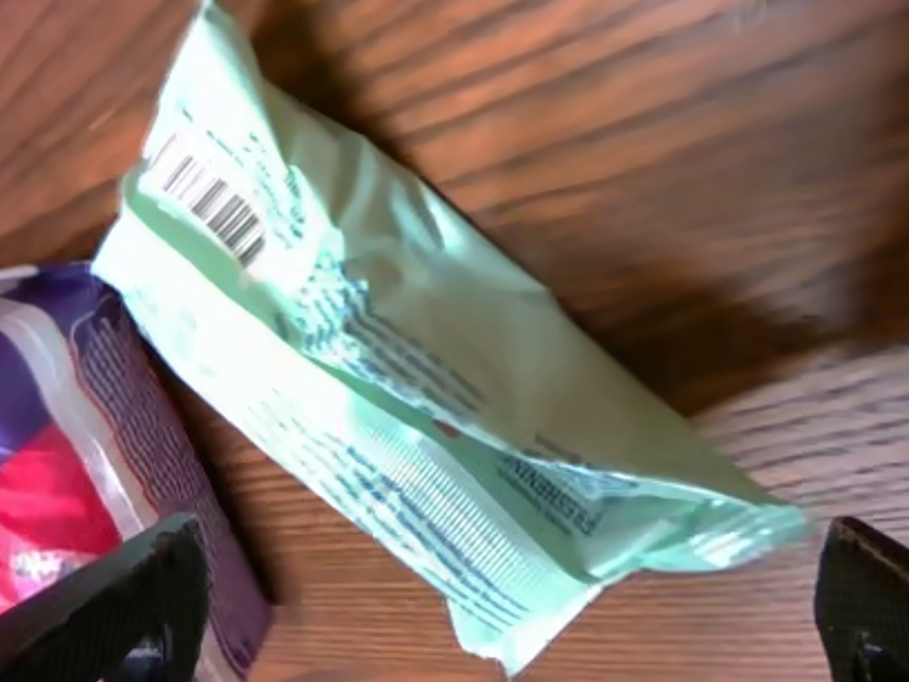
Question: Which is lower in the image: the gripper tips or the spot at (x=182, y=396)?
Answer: The gripper tips.

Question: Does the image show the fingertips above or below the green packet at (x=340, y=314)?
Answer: Below.

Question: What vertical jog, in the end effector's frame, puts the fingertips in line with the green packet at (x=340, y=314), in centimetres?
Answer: 2.2 centimetres up.

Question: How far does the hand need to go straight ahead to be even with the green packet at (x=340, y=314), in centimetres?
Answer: Roughly 2.8 centimetres.

